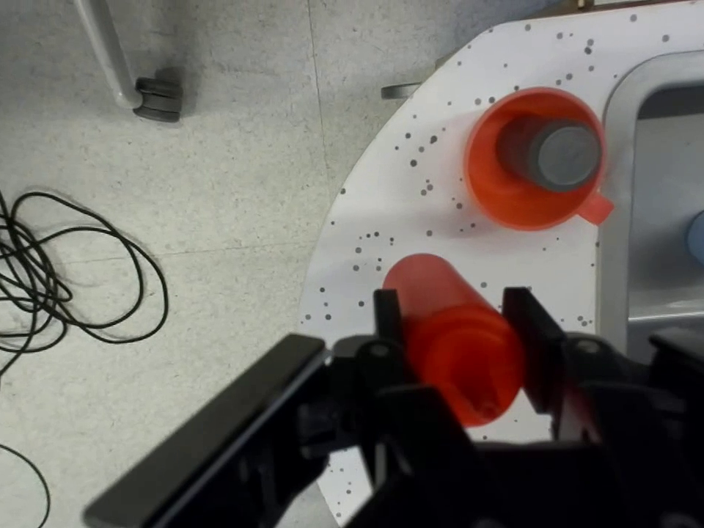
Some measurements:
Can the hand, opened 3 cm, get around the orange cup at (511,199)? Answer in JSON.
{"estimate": false}

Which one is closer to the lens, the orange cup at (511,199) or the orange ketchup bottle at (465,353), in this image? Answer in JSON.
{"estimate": "orange ketchup bottle"}

